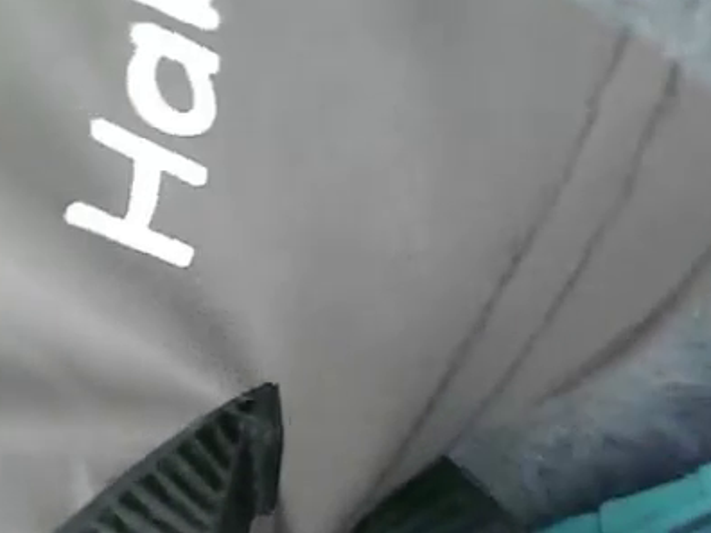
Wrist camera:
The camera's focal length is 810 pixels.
How far away from the viewer does the spot at pixel x=239, y=119 sit? 13 cm
How far away from the viewer does the spot at pixel x=656, y=34 sit? 12 cm
How far away from the viewer does the spot at pixel x=207, y=273 sit? 14 cm
How far away from the viewer does the spot at pixel x=246, y=167 sit? 13 cm
How far away from the viewer does the spot at pixel x=175, y=481 sit? 11 cm
How far away from the viewer does the spot at pixel x=115, y=383 sit? 15 cm
